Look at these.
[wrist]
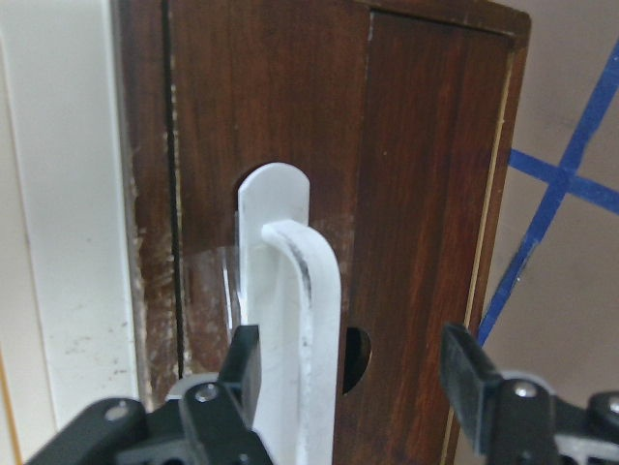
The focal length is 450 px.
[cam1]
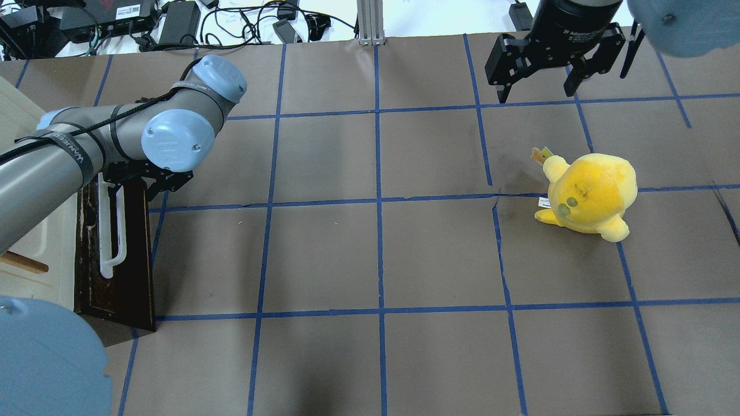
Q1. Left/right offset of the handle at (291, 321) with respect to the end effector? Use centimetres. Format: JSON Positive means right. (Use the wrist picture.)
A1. {"right_cm": -2.2}

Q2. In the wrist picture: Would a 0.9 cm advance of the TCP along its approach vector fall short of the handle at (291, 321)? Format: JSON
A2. {"answer": true}

